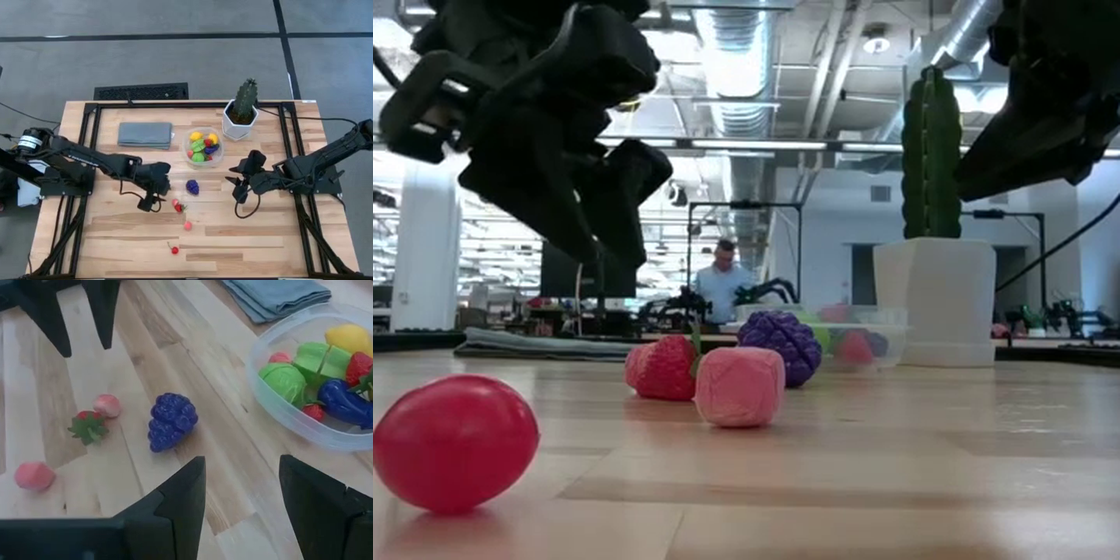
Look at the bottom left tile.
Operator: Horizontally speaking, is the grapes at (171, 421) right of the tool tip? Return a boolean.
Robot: false
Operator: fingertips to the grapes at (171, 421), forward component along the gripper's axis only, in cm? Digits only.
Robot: 13.7
